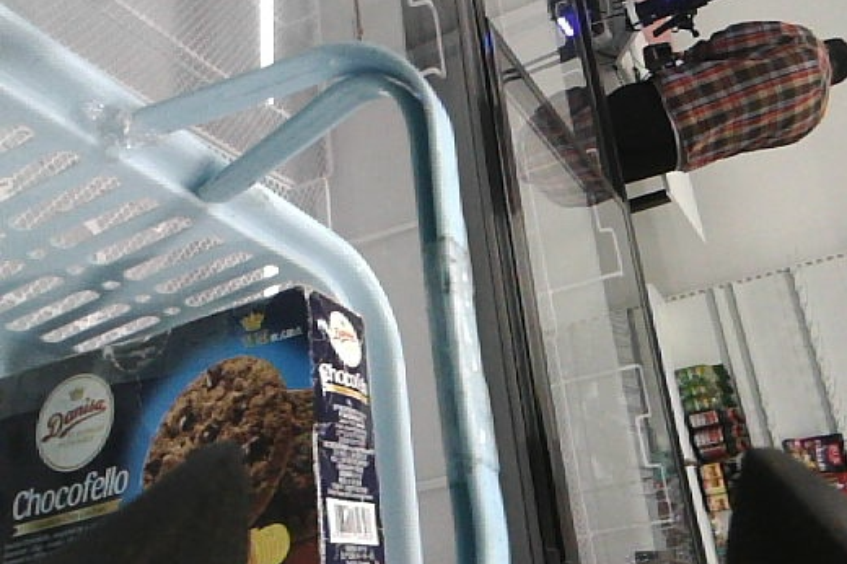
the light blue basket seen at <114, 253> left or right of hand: left
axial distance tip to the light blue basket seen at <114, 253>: 19 cm
